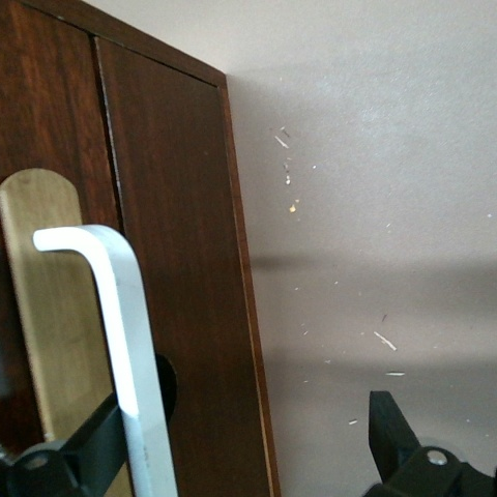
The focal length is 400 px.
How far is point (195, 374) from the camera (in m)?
0.21
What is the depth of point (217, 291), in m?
0.24
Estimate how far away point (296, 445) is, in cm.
28.9
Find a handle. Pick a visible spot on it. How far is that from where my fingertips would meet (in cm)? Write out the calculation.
Where the fingertips would meet: at (251, 404), depth ≈ 16.4 cm
Handle: at (99, 243), depth ≈ 12.7 cm
Forward = object depth - fingertip depth = 12.7 - 16.4 = -3.7 cm
Right of the fingertips ≈ -4.6 cm
Down from the fingertips ≈ -6.5 cm
Total distance = sqrt(forward^2 + right^2 + down^2) = sqrt((-3.7)^2 + (-4.6)^2 + (-6.5)^2) = 8.8 cm
